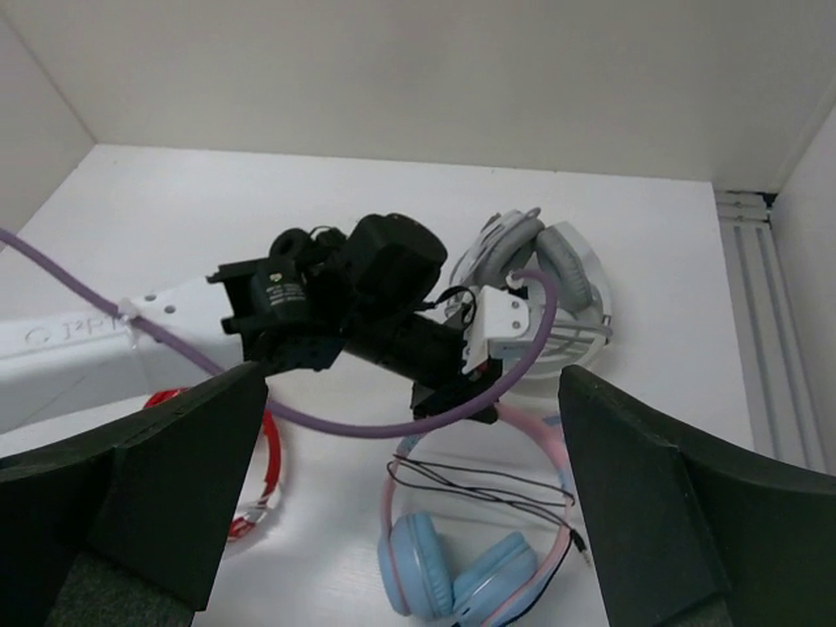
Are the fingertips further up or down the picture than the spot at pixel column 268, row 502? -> up
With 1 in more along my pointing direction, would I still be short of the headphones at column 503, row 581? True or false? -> false
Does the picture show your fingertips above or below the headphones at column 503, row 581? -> above
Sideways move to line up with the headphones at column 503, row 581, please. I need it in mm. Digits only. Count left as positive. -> -64
